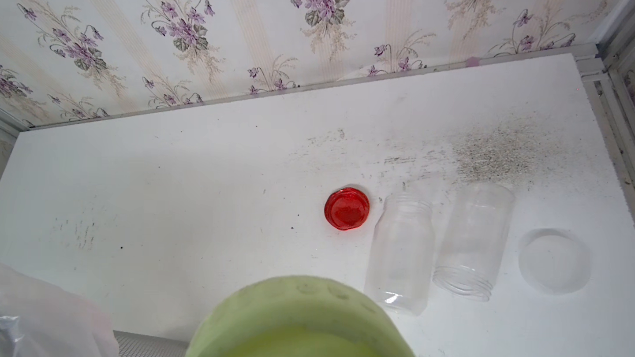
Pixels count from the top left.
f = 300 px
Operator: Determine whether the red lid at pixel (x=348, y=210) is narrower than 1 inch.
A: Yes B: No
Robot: B
